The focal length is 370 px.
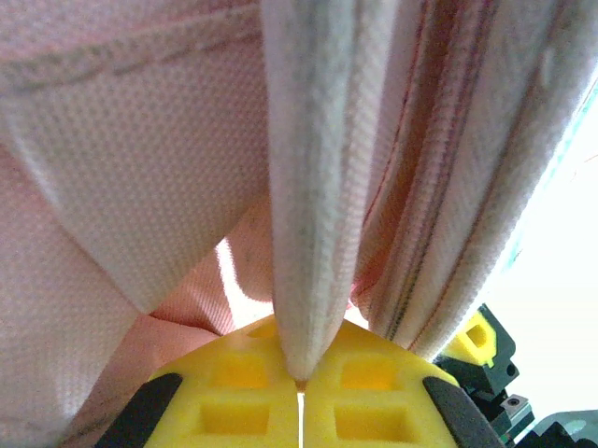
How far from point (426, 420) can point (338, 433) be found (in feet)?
0.043

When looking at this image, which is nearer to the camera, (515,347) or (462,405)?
(462,405)

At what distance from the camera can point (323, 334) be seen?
6.4cm

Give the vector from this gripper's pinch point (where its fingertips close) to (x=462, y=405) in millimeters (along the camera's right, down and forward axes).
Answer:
(25, -1, -39)

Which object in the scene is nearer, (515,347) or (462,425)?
(462,425)

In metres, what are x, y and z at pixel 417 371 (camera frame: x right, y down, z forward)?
(0.021, 0.027, 0.065)

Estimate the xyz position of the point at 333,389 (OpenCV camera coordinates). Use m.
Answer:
(0.006, 0.028, 0.060)

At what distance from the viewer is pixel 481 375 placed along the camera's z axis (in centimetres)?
18.1

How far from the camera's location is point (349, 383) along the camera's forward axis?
0.072 meters

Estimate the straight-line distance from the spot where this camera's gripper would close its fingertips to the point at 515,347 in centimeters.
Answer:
14.9

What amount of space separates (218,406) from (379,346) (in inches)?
1.31

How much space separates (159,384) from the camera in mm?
61

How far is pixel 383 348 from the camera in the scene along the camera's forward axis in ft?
0.238

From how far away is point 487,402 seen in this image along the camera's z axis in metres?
0.186

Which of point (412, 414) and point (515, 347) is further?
point (515, 347)

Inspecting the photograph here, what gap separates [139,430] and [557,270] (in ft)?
2.216

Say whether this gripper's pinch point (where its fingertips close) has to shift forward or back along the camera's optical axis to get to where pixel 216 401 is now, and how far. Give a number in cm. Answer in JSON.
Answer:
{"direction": "back", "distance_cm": 3.7}

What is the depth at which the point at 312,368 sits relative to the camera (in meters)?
0.064

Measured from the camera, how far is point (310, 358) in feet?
0.219

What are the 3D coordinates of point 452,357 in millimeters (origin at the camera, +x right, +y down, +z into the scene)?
(80, 70, 189)

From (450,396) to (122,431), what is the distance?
49 mm

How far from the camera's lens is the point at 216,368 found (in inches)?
2.67

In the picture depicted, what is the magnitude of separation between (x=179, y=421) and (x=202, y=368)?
1.4 centimetres
